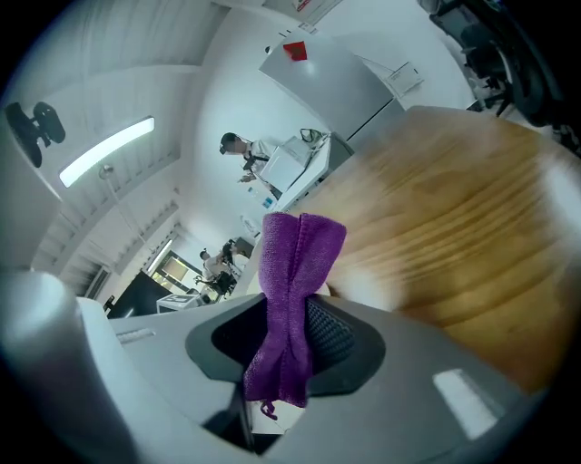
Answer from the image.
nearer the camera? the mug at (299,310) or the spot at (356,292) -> not in frame
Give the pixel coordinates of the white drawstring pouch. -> not in frame
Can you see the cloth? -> yes
